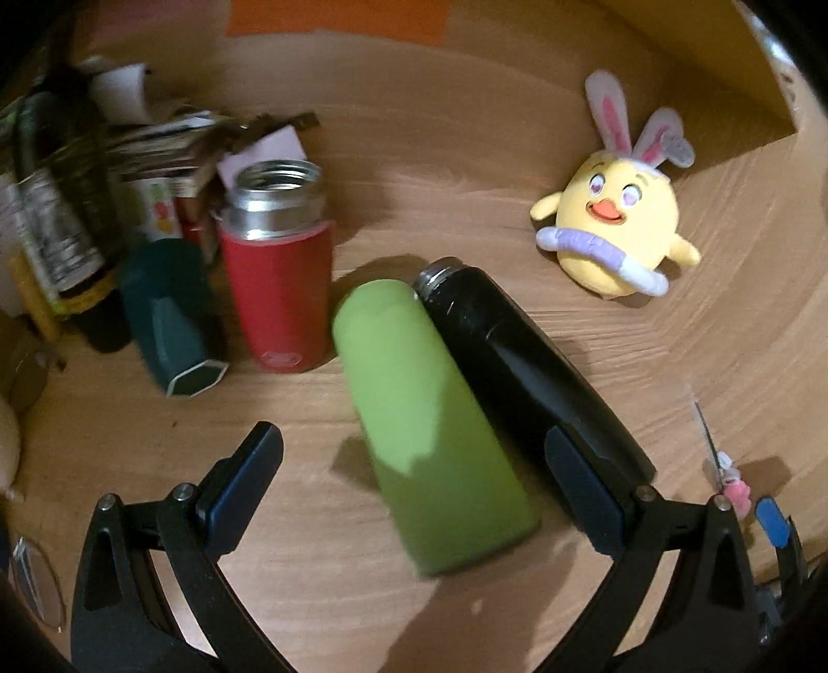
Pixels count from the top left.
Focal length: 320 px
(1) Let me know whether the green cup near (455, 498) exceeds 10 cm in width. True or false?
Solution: False.
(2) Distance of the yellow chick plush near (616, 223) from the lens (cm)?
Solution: 27.5 cm.
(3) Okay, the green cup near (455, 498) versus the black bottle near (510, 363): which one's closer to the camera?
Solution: The green cup.
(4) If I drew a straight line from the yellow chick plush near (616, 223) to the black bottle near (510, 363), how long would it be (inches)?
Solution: 9.1 in.
